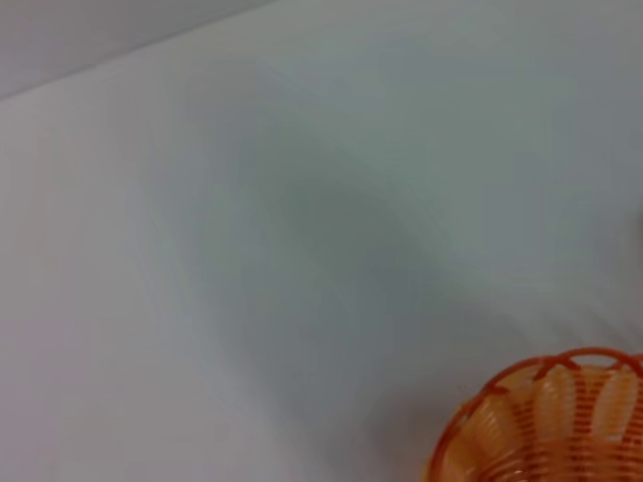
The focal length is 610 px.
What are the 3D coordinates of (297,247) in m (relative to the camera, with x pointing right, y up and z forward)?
(-0.008, -0.002, 0.292)

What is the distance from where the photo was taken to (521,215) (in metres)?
0.328

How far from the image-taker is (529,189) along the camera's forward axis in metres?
0.339

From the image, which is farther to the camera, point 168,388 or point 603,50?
point 603,50

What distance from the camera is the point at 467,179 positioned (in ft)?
1.094

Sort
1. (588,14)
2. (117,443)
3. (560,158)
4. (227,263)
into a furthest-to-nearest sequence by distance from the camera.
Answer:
(588,14), (560,158), (227,263), (117,443)

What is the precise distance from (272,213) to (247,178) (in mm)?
24

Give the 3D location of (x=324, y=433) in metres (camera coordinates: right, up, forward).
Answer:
(0.004, -0.078, 0.252)

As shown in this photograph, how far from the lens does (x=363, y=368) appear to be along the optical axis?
0.269 metres

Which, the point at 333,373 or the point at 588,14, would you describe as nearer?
the point at 333,373

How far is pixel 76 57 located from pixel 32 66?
0.074ft

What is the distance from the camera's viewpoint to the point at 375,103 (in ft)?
1.144

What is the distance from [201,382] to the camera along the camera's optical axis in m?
0.253

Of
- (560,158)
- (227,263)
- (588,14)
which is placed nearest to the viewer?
(227,263)

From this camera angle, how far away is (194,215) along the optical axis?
0.290 meters

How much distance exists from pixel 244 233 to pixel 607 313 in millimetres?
184

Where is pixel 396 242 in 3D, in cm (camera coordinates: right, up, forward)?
(4.1, 0.1, 30.5)

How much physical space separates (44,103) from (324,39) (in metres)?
0.160

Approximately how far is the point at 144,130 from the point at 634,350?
26.5 cm

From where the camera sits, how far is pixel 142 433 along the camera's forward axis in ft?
0.784

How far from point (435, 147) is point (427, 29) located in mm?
94

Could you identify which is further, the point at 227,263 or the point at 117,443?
the point at 227,263

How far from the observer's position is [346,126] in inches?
13.24
